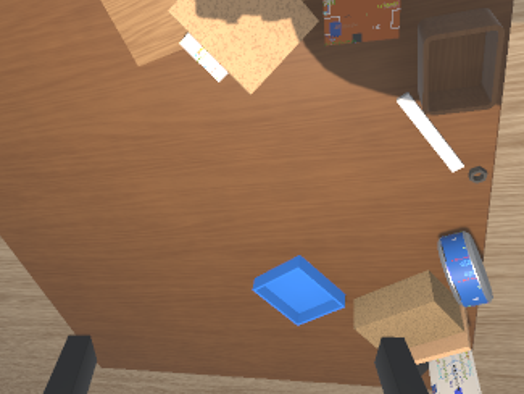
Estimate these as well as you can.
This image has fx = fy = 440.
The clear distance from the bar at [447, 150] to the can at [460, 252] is 7.8 centimeters.
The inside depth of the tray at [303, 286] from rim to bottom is 2.0 centimeters.
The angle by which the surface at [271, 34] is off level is 30°.
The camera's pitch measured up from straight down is 41°.
